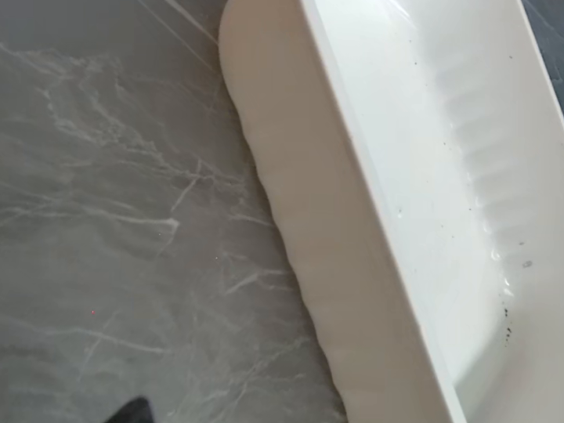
how far the spot at pixel (284, 77) from the spot at pixel (291, 297)
Give it in centimetres.

7.9 cm

What's the camera depth reading for the spot at pixel (236, 2)? Give it in centimetres.

19.1 cm

Which one is deeper in the image, the spot at pixel (489, 186) or the spot at pixel (291, 297)?

the spot at pixel (489, 186)

Which is the closer of the two, the spot at pixel (284, 77) or the spot at pixel (393, 34)?

the spot at pixel (284, 77)

how far apart the spot at pixel (236, 2) and the spot at pixel (489, 186)
Give it in centimetres.

17.8 cm

